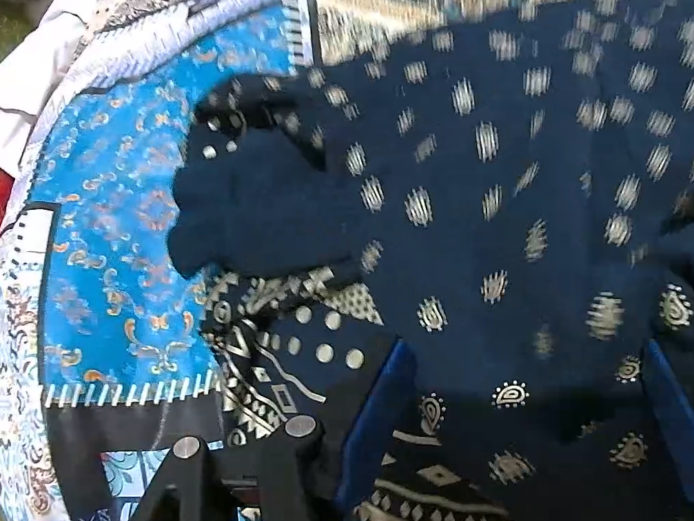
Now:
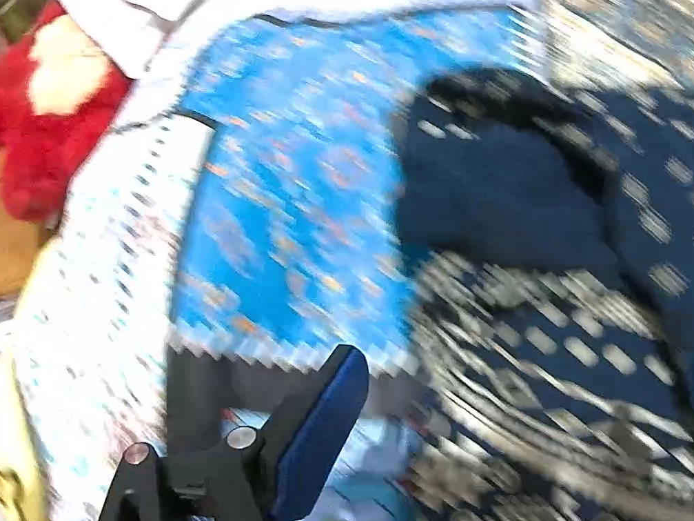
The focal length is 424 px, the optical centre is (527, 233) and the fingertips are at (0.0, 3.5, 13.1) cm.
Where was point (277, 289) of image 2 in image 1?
[117, 338]
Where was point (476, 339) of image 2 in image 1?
[248, 353]
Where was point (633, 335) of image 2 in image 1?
[364, 323]
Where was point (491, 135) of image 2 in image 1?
[245, 143]
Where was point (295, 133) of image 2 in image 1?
[115, 192]
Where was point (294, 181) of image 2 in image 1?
[117, 237]
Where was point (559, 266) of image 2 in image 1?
[303, 264]
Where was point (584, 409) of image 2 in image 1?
[323, 413]
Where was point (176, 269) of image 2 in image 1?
[38, 341]
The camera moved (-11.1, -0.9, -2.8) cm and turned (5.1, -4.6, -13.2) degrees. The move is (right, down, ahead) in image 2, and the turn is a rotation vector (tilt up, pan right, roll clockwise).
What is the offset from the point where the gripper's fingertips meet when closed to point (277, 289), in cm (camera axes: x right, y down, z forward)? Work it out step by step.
In image 1: (117, 338)
Lens distortion: too large to triangulate
Depth by eye: about 20.1 cm
Right of the camera: about -13.6 cm
Down from the camera: about 3.1 cm
Offset = (right, down, depth) - fingertips = (-13.6, 3.1, 20.1) - (0.0, 3.5, 13.1) = (-13.6, -0.4, 7.0) cm
Between the fingers? no
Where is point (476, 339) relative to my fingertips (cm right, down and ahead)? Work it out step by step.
In image 1: (248, 353)
Lens distortion: too large to triangulate
Depth by eye: about 21.0 cm
Right of the camera: about -2.6 cm
Down from the camera: about 5.4 cm
Offset = (right, down, depth) - fingertips = (-2.6, 5.4, 21.0) - (0.0, 3.5, 13.1) = (-2.6, 1.9, 7.9) cm
Between the fingers? no
